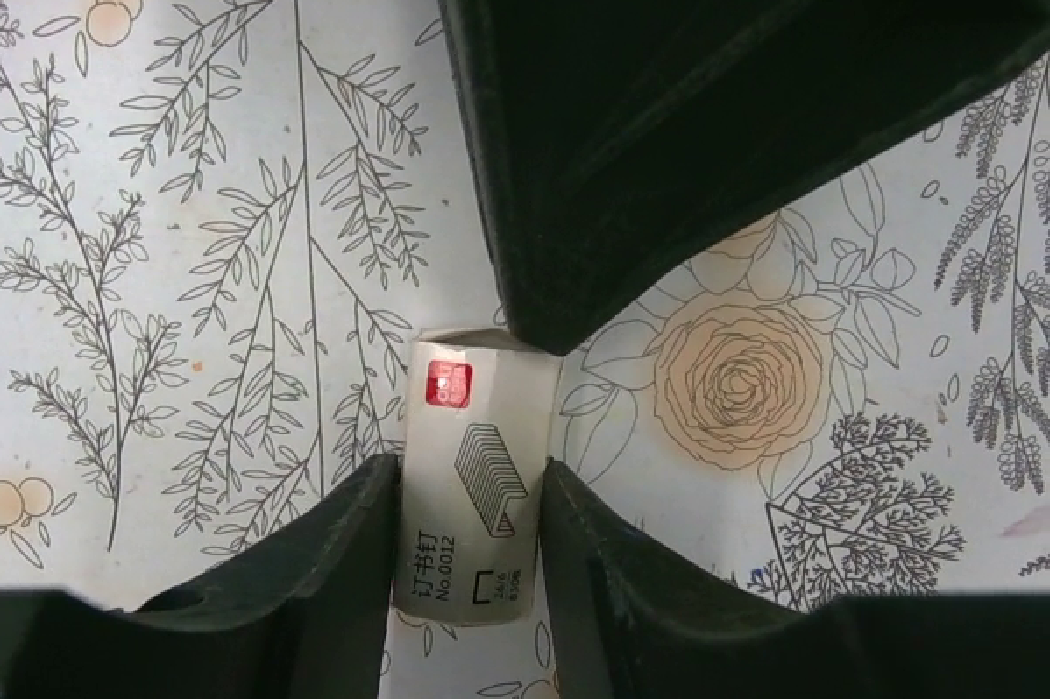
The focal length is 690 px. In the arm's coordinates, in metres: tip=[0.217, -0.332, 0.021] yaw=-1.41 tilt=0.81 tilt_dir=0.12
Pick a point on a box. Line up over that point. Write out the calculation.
Box: at (482, 388)
Going straight down, the gripper lands at: (469, 473)
Error right in the picture ~ 0.002 m
Error up in the picture ~ 0.020 m
Picture right, in the arm's axes = (cos(yaw), sin(yaw)) = (cos(-1.41), sin(-1.41)) = (0.160, -0.987)
Picture up, in the arm's axes = (-sin(yaw), cos(yaw)) = (0.987, 0.160)
Move = error right * picture right + error up * picture up = 0.002 * (0.160, -0.987) + 0.020 * (0.987, 0.160) = (0.020, 0.001) m
Target = tip + move = (0.217, -0.332) + (0.020, 0.001) = (0.237, -0.331) m
Distance to move = sqrt(0.020**2 + 0.001**2) = 0.02002 m
Lined up to begin with (within 0.02 m)? 0.02002 >= 0.02, so no
